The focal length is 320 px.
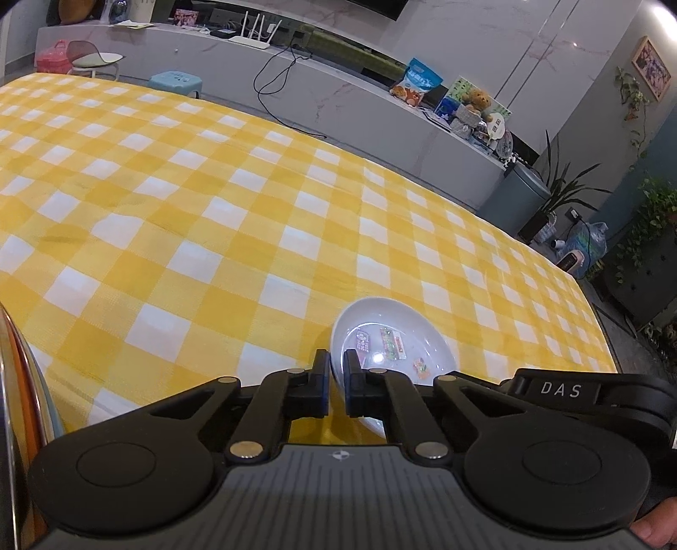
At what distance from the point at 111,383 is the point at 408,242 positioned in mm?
261

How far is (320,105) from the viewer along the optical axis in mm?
1266

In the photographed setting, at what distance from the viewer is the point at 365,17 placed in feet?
3.651

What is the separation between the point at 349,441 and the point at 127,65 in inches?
72.25

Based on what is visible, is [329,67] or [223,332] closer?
[223,332]

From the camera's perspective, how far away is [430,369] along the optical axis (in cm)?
18.4

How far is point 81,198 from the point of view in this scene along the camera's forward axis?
16.2cm

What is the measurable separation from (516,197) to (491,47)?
809mm

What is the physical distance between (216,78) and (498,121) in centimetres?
143.1

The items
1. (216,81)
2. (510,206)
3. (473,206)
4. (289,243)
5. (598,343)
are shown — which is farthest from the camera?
(473,206)

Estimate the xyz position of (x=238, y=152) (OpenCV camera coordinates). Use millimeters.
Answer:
(-97, -125, 273)

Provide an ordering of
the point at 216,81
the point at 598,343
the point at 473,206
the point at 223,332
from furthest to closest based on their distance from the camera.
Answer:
the point at 473,206
the point at 216,81
the point at 598,343
the point at 223,332

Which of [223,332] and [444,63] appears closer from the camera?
[223,332]

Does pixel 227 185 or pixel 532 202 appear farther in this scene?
pixel 532 202

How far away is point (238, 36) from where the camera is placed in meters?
1.115

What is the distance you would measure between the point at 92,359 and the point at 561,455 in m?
0.179

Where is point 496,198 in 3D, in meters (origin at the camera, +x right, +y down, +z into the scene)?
(0.775, -0.416, 1.389)

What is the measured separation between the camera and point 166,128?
9.99 inches

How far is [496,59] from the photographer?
116.3 centimetres

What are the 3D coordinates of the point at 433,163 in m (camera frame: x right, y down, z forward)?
(0.458, -0.583, 1.415)

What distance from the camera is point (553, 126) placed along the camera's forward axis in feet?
4.432

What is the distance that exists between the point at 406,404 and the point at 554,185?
1.907 meters

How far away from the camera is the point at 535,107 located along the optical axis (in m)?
1.303
